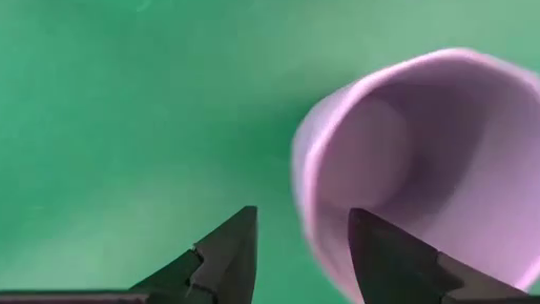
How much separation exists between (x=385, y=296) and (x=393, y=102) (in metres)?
0.14

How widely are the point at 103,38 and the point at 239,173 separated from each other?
0.346 feet

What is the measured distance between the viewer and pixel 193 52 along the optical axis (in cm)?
19.4

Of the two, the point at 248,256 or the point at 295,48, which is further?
the point at 295,48

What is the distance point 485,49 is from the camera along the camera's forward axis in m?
0.22

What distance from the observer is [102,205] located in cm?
19.8

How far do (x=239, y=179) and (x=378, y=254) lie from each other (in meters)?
0.14

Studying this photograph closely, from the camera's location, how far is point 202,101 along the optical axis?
198 mm

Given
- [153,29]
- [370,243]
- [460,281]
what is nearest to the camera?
[460,281]

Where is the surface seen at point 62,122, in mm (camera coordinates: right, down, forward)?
(-115, -16, 188)

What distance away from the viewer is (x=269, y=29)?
0.20m

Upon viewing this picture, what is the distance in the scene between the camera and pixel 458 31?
0.22 meters

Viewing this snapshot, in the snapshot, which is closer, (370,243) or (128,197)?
(370,243)

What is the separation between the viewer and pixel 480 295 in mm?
56

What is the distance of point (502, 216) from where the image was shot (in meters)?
0.13

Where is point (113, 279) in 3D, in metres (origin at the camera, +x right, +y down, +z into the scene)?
(-0.096, 0.078, 0.206)

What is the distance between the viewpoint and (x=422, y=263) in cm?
6.8

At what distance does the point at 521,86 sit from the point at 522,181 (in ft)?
0.12

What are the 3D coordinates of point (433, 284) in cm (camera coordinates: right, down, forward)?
(3.0, 2.4, 6.1)

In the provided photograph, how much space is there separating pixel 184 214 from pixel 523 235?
169 millimetres

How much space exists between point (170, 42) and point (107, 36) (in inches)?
1.30

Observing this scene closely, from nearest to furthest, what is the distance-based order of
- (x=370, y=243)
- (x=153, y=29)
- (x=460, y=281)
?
1. (x=460, y=281)
2. (x=370, y=243)
3. (x=153, y=29)

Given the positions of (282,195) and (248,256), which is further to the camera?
(282,195)
